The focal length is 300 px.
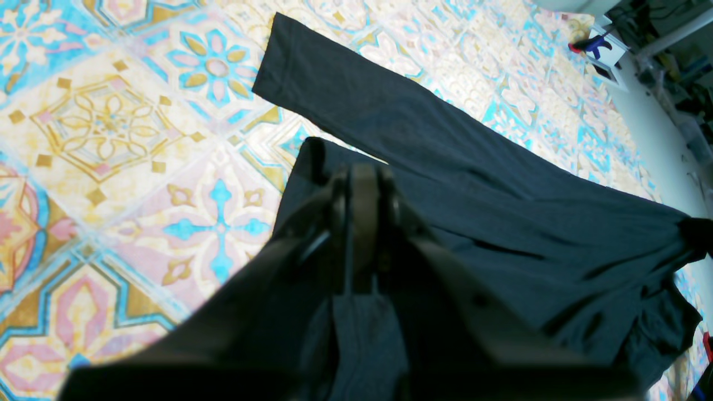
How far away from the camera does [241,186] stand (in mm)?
208

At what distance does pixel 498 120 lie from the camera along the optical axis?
1.334 ft

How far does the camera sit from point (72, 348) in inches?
5.52

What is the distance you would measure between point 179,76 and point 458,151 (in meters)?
0.272

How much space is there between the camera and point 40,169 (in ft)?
0.528

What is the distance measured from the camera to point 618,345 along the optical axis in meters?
0.333

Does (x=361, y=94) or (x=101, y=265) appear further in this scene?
(x=361, y=94)

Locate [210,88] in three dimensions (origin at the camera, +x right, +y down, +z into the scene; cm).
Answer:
(-11.4, -8.6, 22.7)

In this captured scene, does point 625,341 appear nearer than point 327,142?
No

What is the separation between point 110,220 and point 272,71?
0.548ft

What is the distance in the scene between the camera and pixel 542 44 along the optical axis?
0.584m

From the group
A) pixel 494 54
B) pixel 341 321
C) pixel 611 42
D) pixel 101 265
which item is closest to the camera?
pixel 101 265

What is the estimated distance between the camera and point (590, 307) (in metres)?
0.338

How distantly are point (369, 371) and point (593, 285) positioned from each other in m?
0.307

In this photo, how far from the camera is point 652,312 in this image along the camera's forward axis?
0.384m

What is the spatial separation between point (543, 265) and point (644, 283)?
0.633 ft

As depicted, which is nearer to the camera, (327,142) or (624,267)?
(327,142)

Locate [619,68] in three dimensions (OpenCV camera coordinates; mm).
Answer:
(657, -344, 762)

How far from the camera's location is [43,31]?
189mm

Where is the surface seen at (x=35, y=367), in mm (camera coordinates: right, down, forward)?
(-147, 74, 132)

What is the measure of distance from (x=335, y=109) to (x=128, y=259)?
0.632ft

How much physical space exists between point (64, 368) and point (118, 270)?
0.155 feet

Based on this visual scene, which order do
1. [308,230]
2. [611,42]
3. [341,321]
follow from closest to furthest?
[308,230] → [341,321] → [611,42]
